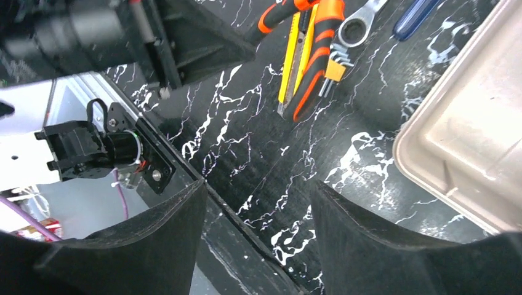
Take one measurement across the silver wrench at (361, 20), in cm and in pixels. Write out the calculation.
True size ≈ 2.5 cm
Opposite edges: (350, 15), (371, 26)
Apparent size = √((371 - 350)² + (26 - 15)²) = 24 px
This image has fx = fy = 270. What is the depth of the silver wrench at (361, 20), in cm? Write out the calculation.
Distance from the camera = focal length × true size / apparent size = 270 × 2.5 / 24 = 28.1 cm
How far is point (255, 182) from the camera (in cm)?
38.4
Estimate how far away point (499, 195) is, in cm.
24.4
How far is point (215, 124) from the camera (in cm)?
40.6
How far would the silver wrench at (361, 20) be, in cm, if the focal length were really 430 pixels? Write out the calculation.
Distance from the camera = focal length × true size / apparent size = 430 × 2.5 / 24 = 44.8 cm
